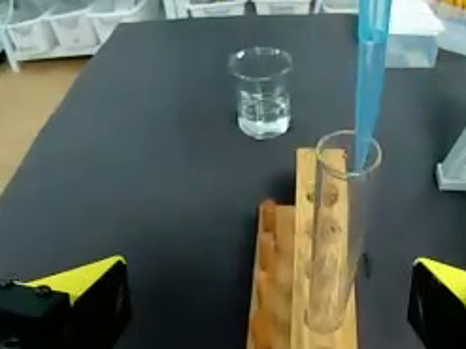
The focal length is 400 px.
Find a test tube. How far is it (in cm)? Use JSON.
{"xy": [349, 225], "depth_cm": 13.5}
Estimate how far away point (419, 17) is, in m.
0.533
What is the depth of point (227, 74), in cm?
54.9
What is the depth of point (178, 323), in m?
0.274
